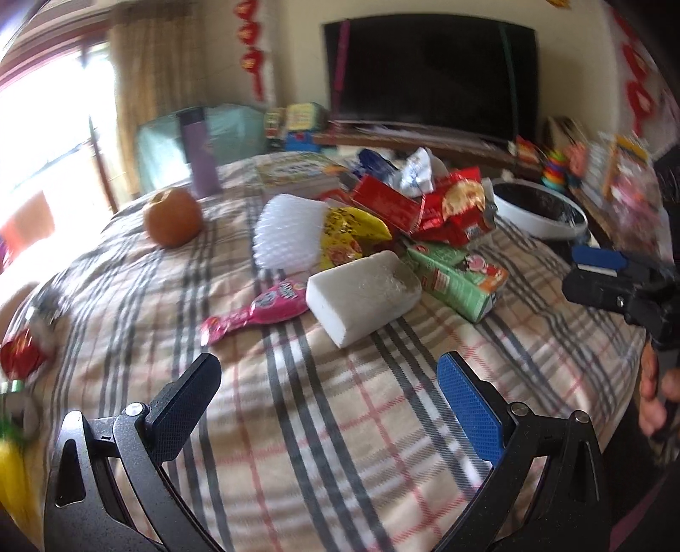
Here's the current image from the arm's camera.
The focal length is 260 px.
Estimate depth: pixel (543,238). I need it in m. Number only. 0.276
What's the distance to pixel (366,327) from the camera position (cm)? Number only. 17.3
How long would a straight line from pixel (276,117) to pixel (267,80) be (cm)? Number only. 40.3
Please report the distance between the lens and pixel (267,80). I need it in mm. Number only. 1527
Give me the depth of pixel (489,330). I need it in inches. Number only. 6.9
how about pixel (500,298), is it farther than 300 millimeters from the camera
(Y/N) N.
